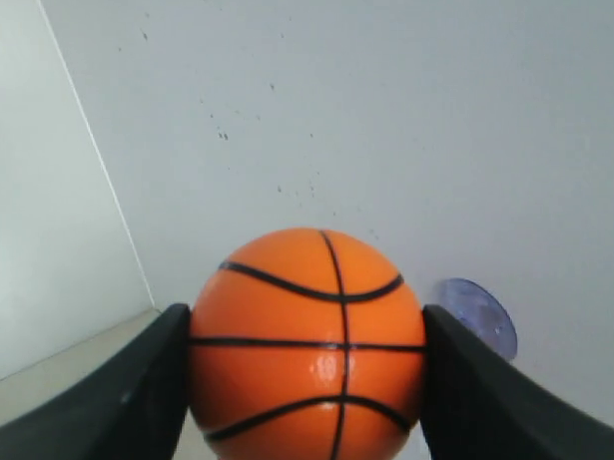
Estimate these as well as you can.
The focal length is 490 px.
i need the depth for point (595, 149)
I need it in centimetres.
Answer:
15.3 centimetres
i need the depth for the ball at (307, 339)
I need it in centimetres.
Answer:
9.3 centimetres
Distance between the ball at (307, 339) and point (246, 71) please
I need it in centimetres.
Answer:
25.5 centimetres
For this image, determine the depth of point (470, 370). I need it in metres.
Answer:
0.088 metres
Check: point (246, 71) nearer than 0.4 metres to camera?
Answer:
Yes
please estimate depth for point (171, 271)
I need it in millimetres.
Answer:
666 millimetres
